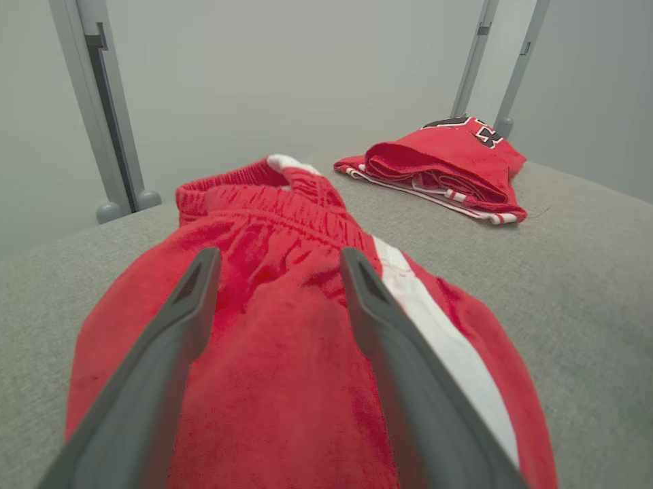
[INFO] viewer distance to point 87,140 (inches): 17.6
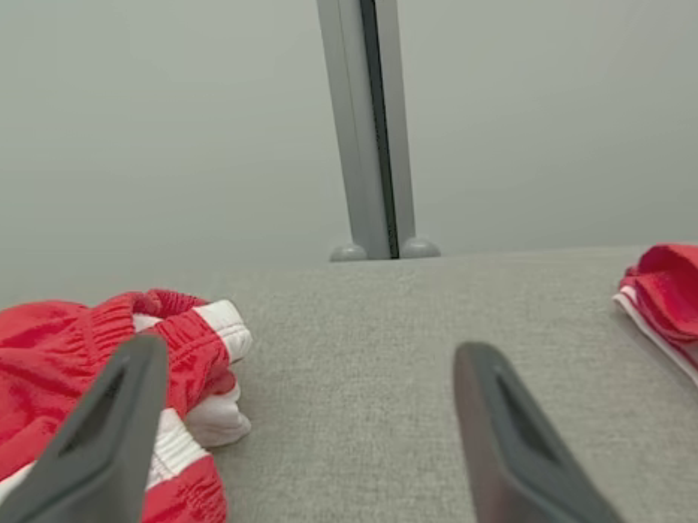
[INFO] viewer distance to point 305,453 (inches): 10.6
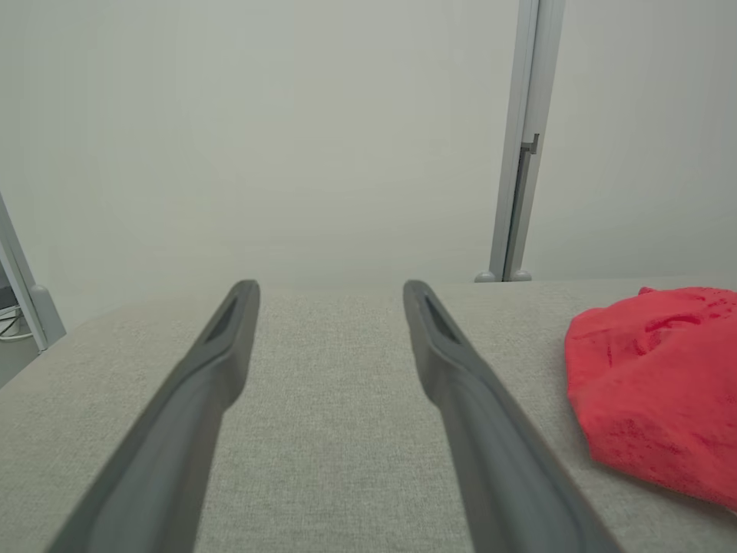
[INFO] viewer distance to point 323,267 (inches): 29.7
